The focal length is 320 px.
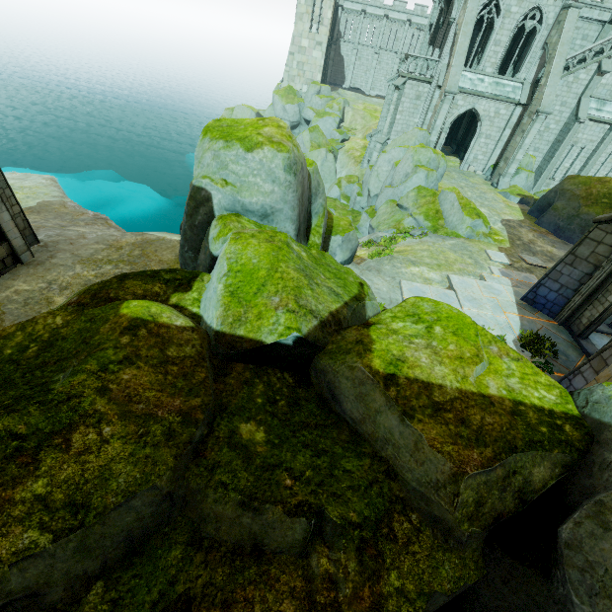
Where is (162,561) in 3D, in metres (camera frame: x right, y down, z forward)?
(-1.18, 2.09, 2.58)

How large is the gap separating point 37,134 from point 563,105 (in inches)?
3520

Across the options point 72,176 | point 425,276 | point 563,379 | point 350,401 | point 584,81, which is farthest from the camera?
point 72,176

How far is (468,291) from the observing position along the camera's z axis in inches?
495

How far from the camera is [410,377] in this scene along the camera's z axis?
3.37 metres

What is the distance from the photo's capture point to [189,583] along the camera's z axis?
8.15ft

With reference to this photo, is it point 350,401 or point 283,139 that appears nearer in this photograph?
point 350,401

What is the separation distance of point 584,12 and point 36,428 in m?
41.1

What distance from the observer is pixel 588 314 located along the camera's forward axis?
10.9 meters

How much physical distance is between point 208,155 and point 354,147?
3352cm

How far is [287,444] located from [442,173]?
87.4 ft

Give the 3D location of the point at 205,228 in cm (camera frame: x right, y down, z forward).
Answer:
(-220, -171, 692)

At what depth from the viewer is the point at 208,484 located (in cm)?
279

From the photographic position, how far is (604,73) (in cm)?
2518

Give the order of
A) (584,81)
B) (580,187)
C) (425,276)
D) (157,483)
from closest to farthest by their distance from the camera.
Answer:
(157,483) → (425,276) → (580,187) → (584,81)

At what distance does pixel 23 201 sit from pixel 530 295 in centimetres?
3458

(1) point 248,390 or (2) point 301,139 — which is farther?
(2) point 301,139

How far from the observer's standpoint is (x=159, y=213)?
31338mm

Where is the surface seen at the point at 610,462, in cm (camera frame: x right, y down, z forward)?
(280, 144, 294)

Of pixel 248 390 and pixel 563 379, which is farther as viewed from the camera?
pixel 563 379

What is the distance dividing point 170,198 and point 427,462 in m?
42.1

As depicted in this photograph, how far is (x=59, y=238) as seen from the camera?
17.2m

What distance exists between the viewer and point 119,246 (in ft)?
58.1
